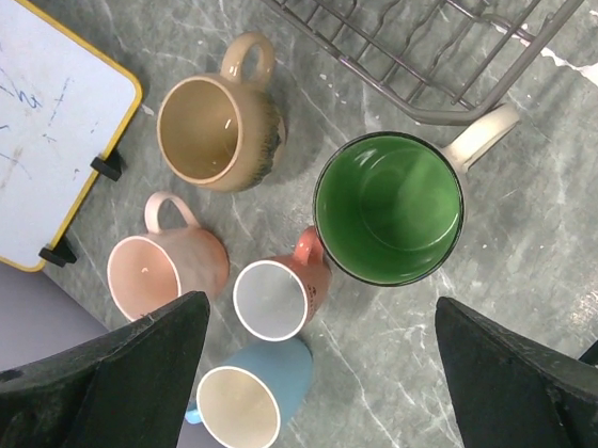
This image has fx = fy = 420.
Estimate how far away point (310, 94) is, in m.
0.390
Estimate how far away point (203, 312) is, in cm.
15.2
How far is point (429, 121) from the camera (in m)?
0.278
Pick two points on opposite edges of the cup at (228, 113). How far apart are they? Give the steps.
Actual size ≈ 10.1 cm
Endpoints: (157, 123), (276, 107)
Apparent size = √((276 - 157)² + (123 - 107)²) = 120 px
